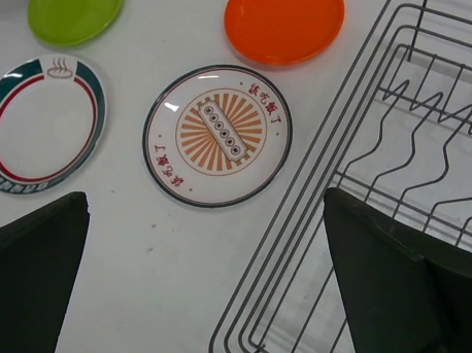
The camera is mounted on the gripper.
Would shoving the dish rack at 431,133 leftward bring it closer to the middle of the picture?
yes
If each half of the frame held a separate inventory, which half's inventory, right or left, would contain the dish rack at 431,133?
right
